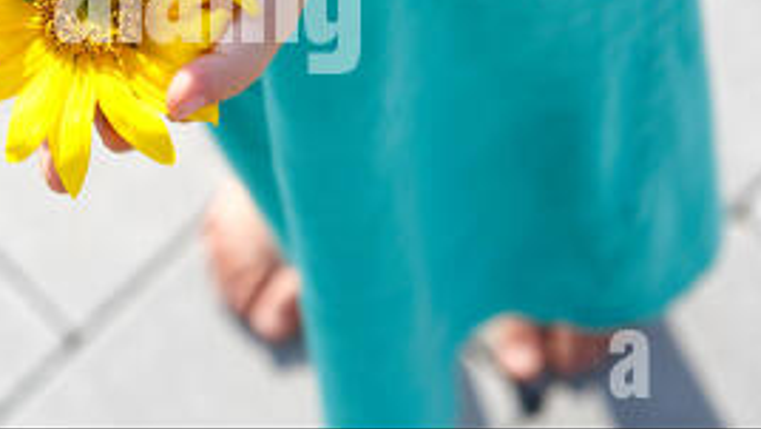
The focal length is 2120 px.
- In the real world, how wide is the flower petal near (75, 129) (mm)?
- Around 11mm, I'd say.
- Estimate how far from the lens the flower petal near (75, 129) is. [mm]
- 581mm.
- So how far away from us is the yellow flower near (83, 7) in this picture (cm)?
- It's 58.3cm away.
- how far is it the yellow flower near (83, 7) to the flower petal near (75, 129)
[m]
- Just about 0.034m.
